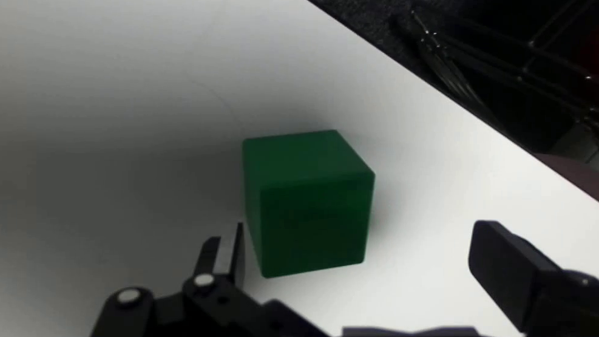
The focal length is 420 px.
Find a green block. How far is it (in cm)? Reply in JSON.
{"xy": [314, 209], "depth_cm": 17.7}
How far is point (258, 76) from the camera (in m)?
0.196
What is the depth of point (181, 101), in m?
0.194
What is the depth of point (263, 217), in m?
0.174
